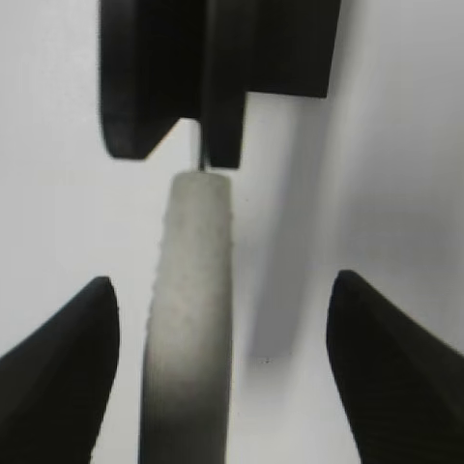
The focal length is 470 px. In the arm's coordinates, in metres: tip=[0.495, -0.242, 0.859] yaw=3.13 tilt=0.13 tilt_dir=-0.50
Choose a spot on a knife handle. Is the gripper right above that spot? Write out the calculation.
Knife handle: pixel (189, 318)
Going straight down, the gripper lands at: (224, 313)
Gap right in the picture: about -0.002 m
Gap up in the picture: about 0.023 m
Picture right, in the arm's axes = (cos(yaw), sin(yaw)) = (cos(3.13), sin(3.13)) = (-1.000, 0.012)
Picture up, in the arm's axes = (-sin(yaw), cos(yaw)) = (-0.012, -1.000)
Move = gap right * picture right + gap up * picture up = -0.002 * (-1.000, 0.012) + 0.023 * (-0.012, -1.000) = (0.002, -0.023) m
Target = tip + move = (0.495, -0.242) + (0.002, -0.023) = (0.497, -0.265) m
Distance to move = sqrt(0.002^2 + (-0.023)^2) = 0.023 m
Lined up (within 0.02 m)? 0.023 >= 0.02, so no
